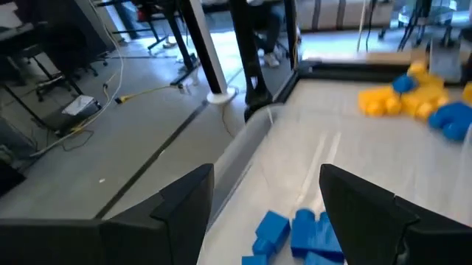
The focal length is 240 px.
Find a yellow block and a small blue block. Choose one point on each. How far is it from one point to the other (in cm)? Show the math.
Yellow block: at (379, 99), depth ≈ 46.0 cm
Small blue block: at (403, 84), depth ≈ 44.8 cm
Difference in the image plane ≈ 4.8 cm
Depth difference = 46.0 - 44.8 = 1.2 cm
Straight-line distance = √(difference in the image plane² + depth difference²) = √(4.8² + 1.2²) = 4.9 cm
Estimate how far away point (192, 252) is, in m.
0.080
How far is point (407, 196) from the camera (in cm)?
33.3
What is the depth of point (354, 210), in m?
0.077
